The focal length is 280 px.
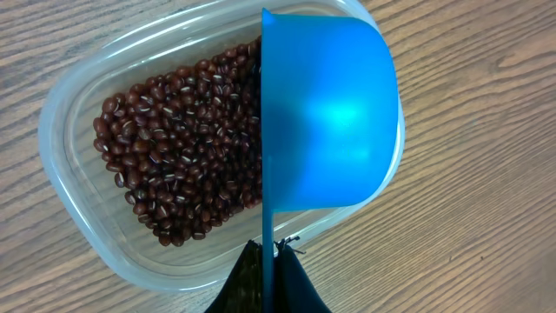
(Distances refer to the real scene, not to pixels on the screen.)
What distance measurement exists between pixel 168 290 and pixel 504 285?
35.7 centimetres

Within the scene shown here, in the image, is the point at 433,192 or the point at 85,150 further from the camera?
the point at 433,192

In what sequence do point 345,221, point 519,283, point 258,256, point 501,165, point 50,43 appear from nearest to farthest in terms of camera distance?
point 258,256, point 50,43, point 345,221, point 501,165, point 519,283

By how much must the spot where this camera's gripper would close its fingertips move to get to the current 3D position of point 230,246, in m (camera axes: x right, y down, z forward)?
(-0.034, 0.034, 0.117)

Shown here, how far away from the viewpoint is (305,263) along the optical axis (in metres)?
0.234

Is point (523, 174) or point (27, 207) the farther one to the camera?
point (523, 174)

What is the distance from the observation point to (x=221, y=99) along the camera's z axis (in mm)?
160

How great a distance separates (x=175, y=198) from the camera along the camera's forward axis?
0.496ft

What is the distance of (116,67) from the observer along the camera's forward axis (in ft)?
0.561

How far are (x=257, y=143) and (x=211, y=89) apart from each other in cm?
4.1

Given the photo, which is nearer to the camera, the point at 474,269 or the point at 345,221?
the point at 345,221

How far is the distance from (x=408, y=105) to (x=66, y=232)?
0.880ft

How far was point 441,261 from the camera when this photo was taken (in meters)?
0.280

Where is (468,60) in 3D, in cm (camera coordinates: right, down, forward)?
(17.0, -8.4, 24.6)

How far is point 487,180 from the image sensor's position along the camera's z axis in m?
0.278

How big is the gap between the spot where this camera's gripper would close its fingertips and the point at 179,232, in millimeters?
79

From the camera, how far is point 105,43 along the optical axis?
0.548 feet

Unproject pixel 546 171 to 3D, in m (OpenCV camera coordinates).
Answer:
(0.293, 0.018, 0.302)

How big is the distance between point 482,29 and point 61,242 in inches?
14.38

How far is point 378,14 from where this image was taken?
0.214 meters

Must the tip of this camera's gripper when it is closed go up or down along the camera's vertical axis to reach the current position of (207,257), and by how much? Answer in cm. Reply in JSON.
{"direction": "down", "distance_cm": 4.1}

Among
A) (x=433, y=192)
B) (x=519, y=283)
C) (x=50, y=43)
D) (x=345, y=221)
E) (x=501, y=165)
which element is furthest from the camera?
(x=519, y=283)

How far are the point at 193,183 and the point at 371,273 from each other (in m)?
0.190

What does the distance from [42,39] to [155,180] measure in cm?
10.6

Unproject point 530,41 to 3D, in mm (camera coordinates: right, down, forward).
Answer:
(239, -107, 263)

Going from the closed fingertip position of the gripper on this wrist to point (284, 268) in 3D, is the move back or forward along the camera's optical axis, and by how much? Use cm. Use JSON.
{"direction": "back", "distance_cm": 2.2}

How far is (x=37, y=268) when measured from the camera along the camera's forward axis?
177 mm
